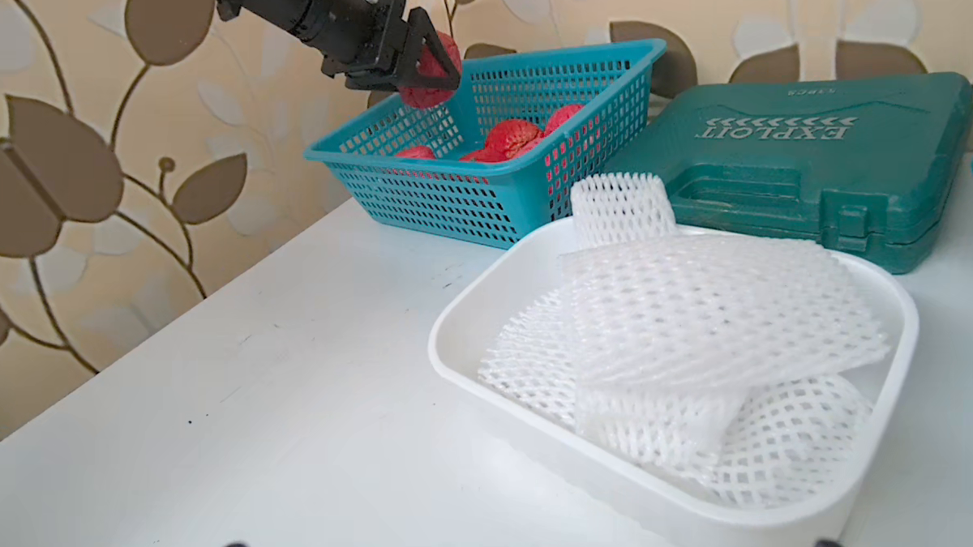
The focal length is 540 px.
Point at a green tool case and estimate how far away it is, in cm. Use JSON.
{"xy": [817, 160], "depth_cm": 38.4}
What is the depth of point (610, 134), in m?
0.514
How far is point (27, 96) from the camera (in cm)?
57.0
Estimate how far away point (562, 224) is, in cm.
40.0
